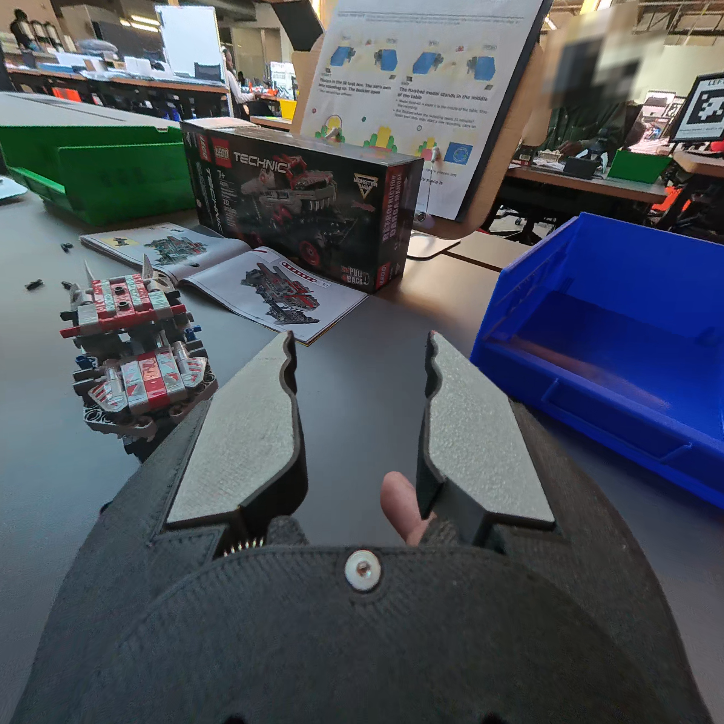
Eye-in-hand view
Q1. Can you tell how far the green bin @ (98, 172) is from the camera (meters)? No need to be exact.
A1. 0.44m

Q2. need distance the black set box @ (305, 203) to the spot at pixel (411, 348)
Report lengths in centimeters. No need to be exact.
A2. 22cm

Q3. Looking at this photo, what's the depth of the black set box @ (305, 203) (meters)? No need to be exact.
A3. 0.36m

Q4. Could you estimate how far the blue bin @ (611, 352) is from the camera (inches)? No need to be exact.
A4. 13in

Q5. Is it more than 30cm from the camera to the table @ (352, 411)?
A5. no

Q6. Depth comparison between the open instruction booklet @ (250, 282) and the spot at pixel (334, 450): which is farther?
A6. the open instruction booklet @ (250, 282)

